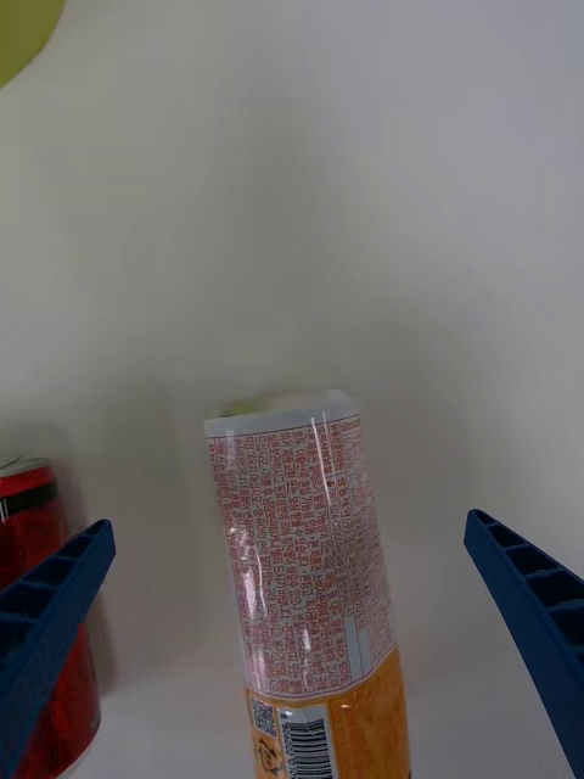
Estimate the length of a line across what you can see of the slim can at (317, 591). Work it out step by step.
True span: about 4.9 cm
Edge pixels: (237, 603), (387, 581)
Span in the image = sqrt((387 - 237)^2 + (603 - 581)^2) = 152 px
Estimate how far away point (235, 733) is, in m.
0.191
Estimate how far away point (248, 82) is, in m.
0.188
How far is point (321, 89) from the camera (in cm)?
18.7
